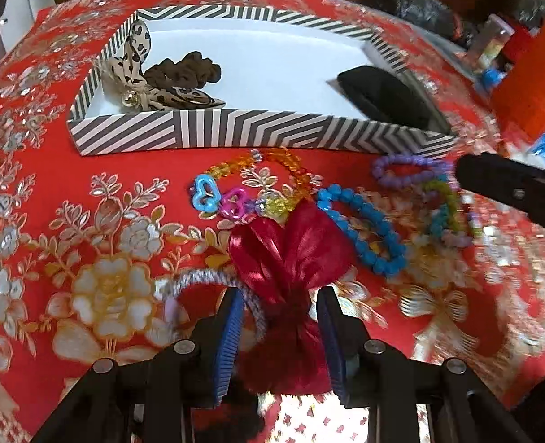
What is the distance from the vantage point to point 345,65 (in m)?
0.298

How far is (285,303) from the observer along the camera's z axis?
0.125 metres

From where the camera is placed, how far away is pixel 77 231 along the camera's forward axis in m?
0.145

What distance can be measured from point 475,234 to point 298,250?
188mm

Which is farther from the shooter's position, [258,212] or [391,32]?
[391,32]

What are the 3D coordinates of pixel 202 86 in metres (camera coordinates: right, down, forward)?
(-0.064, -0.121, 0.222)

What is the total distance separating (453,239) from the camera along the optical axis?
0.184m

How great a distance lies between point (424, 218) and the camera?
8.03 inches

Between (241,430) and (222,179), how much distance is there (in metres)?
0.152

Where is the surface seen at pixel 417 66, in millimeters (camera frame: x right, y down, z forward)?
(250, -272, 378)

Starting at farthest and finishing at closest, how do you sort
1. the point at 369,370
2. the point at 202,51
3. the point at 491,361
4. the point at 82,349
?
the point at 202,51 → the point at 491,361 → the point at 82,349 → the point at 369,370

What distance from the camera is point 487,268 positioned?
193 millimetres

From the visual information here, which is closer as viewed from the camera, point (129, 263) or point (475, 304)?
point (129, 263)

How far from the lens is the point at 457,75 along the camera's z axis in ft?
1.351

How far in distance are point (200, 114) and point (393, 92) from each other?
0.594 ft

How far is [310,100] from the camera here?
0.244 m

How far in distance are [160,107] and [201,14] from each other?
0.196 m

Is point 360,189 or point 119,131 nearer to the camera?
point 119,131

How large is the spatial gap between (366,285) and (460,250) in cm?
10.8

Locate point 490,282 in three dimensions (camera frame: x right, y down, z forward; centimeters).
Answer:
(19.5, 5.5, 18.7)

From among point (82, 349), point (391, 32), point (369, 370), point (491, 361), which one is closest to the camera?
point (369, 370)

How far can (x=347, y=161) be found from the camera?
215 mm

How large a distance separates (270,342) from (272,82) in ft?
0.757
